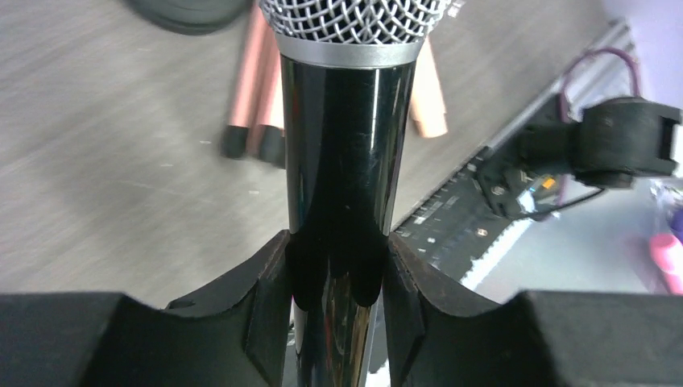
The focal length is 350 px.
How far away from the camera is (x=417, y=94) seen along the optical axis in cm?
34.3

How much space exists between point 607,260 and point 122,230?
68.0cm

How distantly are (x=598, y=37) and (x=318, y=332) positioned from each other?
63.0cm

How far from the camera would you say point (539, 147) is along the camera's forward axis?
1.352ft

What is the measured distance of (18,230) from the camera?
0.229 m

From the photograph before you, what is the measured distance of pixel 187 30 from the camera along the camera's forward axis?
26.1 cm

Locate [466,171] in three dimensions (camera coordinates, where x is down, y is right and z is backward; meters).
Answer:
(-0.029, 0.148, -0.409)

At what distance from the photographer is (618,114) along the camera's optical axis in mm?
327

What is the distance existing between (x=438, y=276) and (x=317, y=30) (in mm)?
70

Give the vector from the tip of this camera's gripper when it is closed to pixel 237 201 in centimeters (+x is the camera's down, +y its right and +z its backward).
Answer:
(-1.3, -8.5, -14.3)

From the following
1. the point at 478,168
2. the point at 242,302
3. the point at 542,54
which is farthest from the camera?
the point at 542,54

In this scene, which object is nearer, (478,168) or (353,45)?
(353,45)

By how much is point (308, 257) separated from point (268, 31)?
0.231 meters

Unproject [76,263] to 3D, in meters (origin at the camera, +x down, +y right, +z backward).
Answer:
(0.048, -0.188, -0.244)

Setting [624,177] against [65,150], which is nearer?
[65,150]

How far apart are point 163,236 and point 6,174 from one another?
0.102 m

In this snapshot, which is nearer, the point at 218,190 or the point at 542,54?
the point at 218,190

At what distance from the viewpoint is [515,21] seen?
0.436m

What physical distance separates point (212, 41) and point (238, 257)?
17.7 centimetres

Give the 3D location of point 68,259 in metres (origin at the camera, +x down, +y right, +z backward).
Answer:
(0.045, -0.192, -0.242)

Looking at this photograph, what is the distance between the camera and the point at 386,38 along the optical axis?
8.1cm

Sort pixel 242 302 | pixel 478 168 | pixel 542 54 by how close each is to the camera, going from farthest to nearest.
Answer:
pixel 542 54 > pixel 478 168 > pixel 242 302

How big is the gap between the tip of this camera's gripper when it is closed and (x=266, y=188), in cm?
16.8

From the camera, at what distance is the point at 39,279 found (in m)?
0.235

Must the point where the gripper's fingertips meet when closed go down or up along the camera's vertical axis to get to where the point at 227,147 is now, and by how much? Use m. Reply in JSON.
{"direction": "up", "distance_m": 0.056}

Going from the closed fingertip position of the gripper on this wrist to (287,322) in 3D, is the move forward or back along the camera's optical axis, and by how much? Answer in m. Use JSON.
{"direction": "back", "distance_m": 0.023}

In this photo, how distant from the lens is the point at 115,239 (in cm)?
25.4
